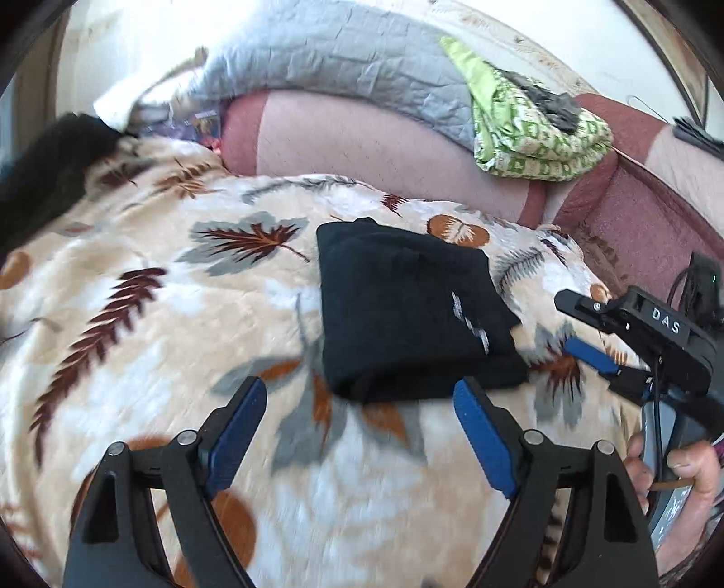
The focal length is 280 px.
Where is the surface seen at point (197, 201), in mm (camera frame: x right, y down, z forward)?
(-244, -153, 345)

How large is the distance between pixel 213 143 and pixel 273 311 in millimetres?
474

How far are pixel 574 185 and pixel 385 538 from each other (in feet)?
2.733

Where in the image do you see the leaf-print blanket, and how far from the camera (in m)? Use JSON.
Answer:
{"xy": [135, 353], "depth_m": 0.165}

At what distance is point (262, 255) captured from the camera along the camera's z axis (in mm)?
282

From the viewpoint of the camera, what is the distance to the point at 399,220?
39.9 cm

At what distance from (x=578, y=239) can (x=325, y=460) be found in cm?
79.8

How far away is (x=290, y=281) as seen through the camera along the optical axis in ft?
0.864

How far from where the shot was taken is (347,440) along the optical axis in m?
0.169

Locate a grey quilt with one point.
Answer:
(344, 59)

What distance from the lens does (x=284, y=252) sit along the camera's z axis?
11.57 inches

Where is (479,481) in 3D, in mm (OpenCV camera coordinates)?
(86, 129, 158)

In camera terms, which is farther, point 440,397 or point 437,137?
point 437,137

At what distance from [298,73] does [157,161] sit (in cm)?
31.4

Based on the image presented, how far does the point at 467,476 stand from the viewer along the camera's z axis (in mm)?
161

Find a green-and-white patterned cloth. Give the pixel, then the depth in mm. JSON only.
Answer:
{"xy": [538, 131], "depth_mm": 374}

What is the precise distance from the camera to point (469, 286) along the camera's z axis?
26.2 centimetres

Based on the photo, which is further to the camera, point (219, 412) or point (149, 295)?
point (149, 295)

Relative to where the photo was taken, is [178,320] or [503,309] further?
[503,309]

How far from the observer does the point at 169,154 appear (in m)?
0.385

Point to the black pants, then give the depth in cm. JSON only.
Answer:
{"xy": [407, 307], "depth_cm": 20.6}
